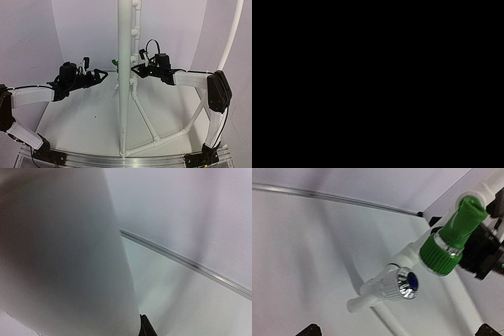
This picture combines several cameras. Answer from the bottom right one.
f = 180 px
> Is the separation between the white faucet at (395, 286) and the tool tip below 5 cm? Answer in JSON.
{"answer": false}
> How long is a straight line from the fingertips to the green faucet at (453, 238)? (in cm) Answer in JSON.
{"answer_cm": 8.8}
